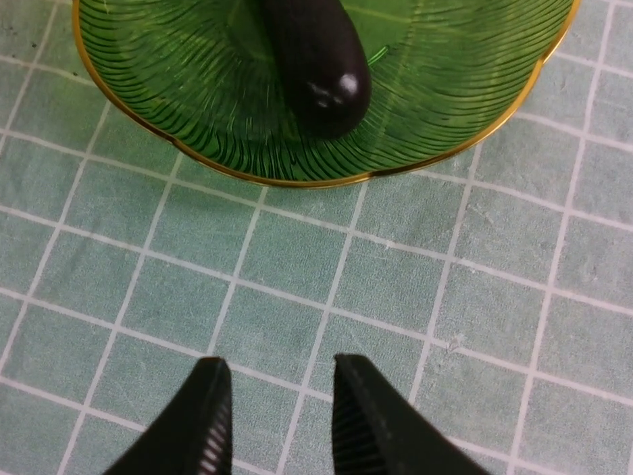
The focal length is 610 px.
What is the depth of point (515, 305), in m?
0.280
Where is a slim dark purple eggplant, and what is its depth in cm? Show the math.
Position in the image: (319, 57)
Endpoints: (277, 68), (360, 42)
Apparent size = sqrt((360 - 277)^2 + (68 - 42)^2) = 87 px
True size ≈ 4.0 cm
Distance = focal length * true size / apparent size = 610 * 4.0 / 87 = 28.0 cm
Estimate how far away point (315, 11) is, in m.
0.289
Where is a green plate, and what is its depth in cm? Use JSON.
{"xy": [461, 43], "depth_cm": 31.8}
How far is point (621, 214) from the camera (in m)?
0.290
